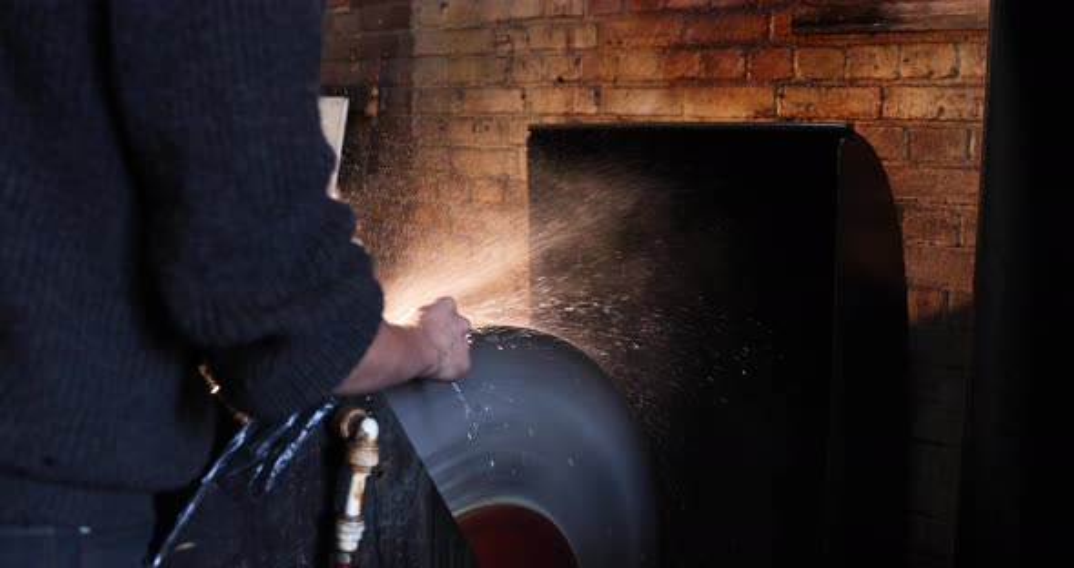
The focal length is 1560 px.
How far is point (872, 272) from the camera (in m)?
3.143
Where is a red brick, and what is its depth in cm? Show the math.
Position in the image: (829, 102)
Opposite edges: (780, 102), (878, 102)
Size in the image = 878 − 780 = 98 px
True size ≈ 21.5 cm
Depth = focal length × true size / size in the image = 1560 × 21.5 / 98 = 342.2 cm
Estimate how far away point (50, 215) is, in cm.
172.2
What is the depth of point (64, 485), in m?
1.785
